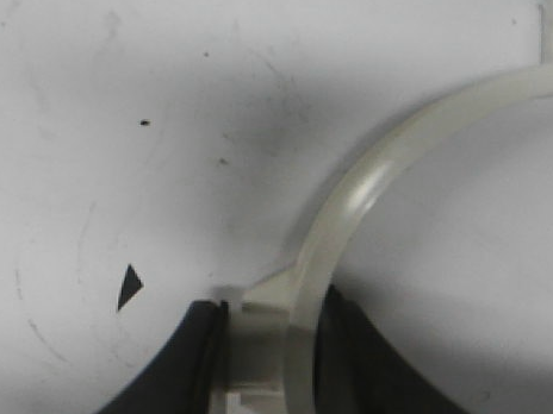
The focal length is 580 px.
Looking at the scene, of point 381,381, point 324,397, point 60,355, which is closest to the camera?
point 381,381

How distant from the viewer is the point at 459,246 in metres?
0.132

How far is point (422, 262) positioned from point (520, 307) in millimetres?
24

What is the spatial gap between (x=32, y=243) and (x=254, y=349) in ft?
0.180

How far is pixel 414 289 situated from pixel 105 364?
72 millimetres

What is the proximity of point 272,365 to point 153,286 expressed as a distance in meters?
0.032

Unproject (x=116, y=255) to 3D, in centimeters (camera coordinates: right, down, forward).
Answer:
(-3.6, 1.1, 13.1)

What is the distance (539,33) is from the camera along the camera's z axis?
12.9 centimetres

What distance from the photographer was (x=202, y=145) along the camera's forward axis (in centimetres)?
13.0

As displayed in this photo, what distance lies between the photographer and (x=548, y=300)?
0.436ft

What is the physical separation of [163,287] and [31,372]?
36 millimetres

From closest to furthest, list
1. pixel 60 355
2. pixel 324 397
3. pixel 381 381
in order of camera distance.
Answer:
pixel 381 381
pixel 324 397
pixel 60 355

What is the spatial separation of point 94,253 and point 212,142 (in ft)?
0.120

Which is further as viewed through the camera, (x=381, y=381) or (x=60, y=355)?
(x=60, y=355)

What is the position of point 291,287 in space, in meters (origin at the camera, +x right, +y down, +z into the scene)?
(0.003, 0.018, 0.128)

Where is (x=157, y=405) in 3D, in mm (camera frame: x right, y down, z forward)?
(-16, 27, 80)

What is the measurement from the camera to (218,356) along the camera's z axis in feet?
0.345

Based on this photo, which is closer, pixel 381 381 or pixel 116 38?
pixel 381 381

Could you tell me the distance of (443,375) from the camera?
5.27 inches

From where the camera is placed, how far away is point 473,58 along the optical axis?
0.129 meters

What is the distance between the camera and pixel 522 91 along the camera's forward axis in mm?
121

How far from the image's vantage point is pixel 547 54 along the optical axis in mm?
127
